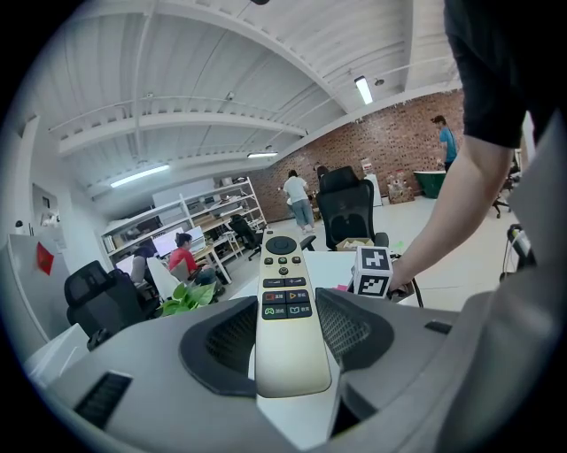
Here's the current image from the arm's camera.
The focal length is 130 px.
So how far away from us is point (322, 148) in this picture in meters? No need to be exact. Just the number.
3.7
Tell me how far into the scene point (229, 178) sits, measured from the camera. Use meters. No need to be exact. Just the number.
3.4
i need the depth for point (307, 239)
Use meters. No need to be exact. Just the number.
1.1
